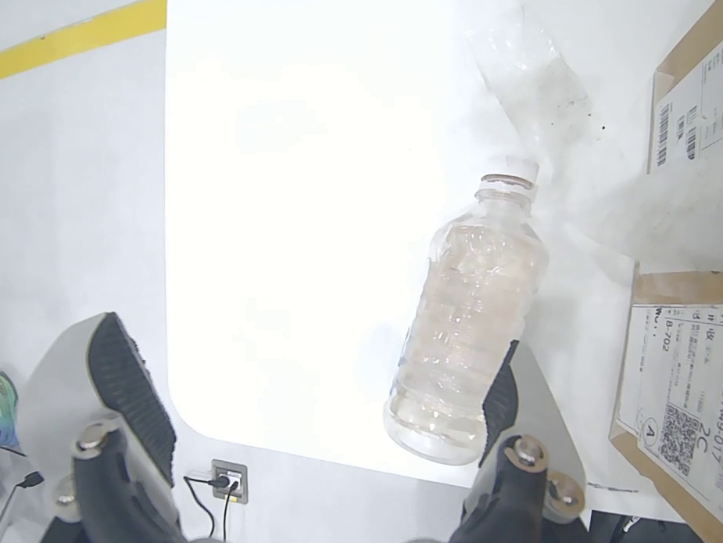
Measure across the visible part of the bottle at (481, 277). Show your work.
Actual span ≈ 17.8 cm
Endpoints: (420, 455), (522, 159)
Span in the image = √((522 - 420)² + (455 - 159)²) = 313 px
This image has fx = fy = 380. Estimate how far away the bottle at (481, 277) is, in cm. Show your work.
Depth = focal length × actual span / span in the image = 380 × 17.8 / 313 = 21.6 cm
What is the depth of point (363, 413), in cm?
29.1
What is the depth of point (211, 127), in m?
0.31
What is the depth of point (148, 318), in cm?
107.8
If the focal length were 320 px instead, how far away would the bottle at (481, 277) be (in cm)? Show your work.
Depth = focal length × actual span / span in the image = 320 × 17.8 / 313 = 18.2 cm
